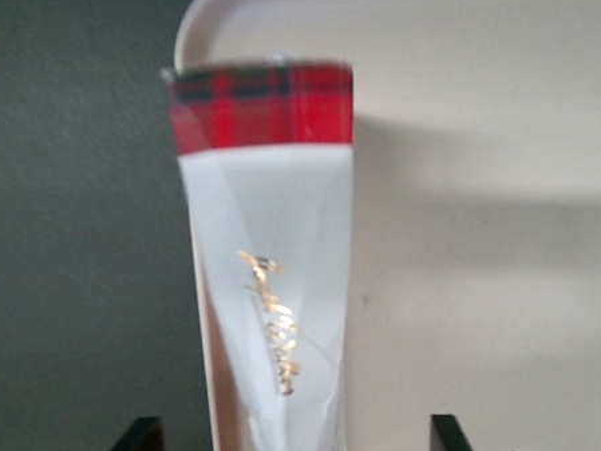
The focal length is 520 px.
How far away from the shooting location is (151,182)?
215mm

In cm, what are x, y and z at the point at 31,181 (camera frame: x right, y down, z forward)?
(-10.9, -1.8, 21.8)

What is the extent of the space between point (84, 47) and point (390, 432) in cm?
20.3

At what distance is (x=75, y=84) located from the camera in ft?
0.695

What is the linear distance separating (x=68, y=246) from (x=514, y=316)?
0.190 meters

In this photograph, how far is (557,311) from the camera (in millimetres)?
213

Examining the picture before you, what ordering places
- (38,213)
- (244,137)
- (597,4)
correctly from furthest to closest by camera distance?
(38,213)
(597,4)
(244,137)

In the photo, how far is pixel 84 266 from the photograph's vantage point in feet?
0.727

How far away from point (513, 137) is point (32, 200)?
197 mm

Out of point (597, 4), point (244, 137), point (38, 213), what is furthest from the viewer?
point (38, 213)

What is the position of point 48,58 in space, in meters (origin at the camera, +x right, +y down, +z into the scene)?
(-0.097, -0.065, 0.211)

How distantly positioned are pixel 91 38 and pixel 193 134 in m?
0.123

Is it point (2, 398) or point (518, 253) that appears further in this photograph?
point (2, 398)

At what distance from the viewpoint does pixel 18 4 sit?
0.209 m

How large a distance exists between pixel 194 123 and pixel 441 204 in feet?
0.414

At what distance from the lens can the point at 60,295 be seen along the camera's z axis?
0.224 m

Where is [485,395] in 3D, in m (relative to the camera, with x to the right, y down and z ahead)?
(0.081, 0.075, 0.219)

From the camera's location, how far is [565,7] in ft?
0.649

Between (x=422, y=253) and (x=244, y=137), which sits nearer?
(x=244, y=137)

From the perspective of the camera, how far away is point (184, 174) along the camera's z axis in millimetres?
117

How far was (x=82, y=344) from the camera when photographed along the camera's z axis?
0.226 meters

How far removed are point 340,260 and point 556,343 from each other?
15.0 centimetres

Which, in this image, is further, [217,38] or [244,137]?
[217,38]
